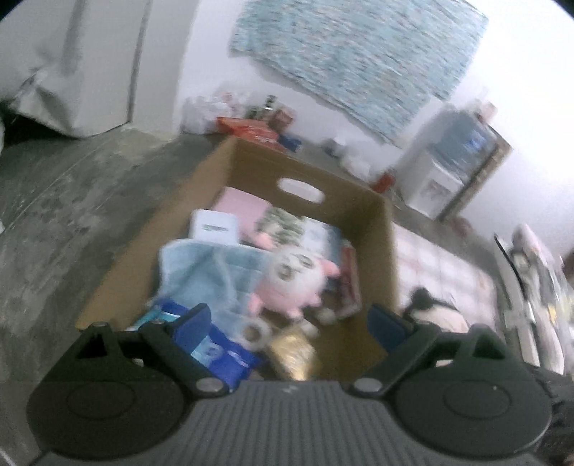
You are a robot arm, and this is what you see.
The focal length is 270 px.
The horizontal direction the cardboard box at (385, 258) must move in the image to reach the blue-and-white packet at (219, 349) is left.
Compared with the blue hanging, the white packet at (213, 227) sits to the left in the photo.
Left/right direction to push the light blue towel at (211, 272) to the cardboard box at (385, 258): right.
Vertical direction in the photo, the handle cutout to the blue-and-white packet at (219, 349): down.
